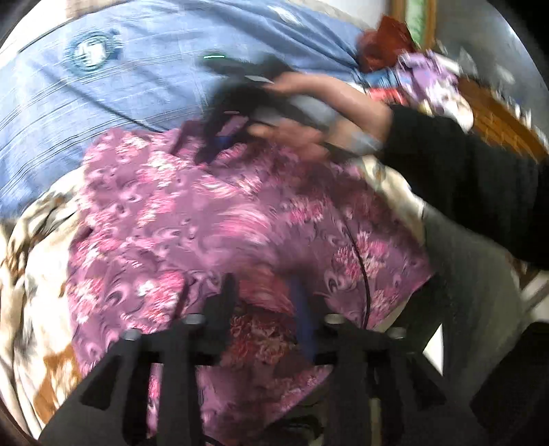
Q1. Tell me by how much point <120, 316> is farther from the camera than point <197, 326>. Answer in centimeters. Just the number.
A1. 9.7

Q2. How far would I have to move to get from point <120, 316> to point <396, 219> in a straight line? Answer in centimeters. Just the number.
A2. 40.7

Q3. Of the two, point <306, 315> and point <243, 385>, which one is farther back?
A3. point <243, 385>

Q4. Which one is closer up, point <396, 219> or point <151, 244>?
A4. point <151, 244>

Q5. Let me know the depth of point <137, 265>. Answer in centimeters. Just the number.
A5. 21.0

